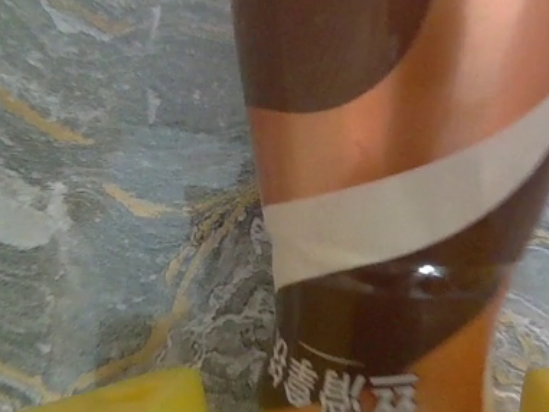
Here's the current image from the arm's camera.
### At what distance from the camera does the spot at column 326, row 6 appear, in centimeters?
6.2 cm.

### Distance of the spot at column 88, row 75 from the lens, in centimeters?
11.0 cm.

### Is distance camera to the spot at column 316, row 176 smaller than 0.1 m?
Yes.

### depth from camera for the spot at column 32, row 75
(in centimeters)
11.0 cm.

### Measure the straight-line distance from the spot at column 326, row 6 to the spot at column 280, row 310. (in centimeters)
4.1 cm.

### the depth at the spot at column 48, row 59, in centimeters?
11.0 cm.

